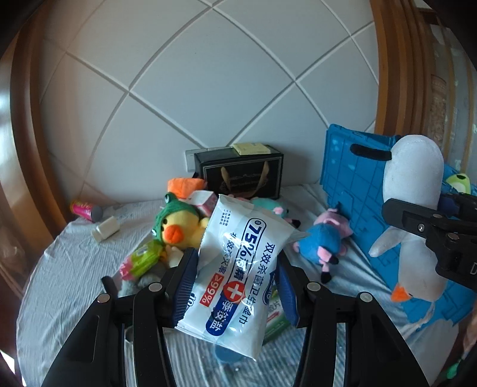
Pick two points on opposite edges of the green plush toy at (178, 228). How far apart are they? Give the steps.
Actual span ≈ 10.5 cm
Endpoints: (172, 245), (188, 203)
Apparent span = √((188 - 172)² + (245 - 203)²) = 45 px
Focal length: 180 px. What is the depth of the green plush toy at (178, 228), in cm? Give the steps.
Distance from the camera = focal length · actual span / apparent span = 180 · 10.5 / 45 = 42.0 cm
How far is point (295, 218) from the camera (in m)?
0.565
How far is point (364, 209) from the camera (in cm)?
35.8
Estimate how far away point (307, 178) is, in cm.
78.6
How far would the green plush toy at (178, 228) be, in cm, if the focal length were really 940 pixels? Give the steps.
Distance from the camera = focal length · actual span / apparent span = 940 · 10.5 / 45 = 219.3 cm
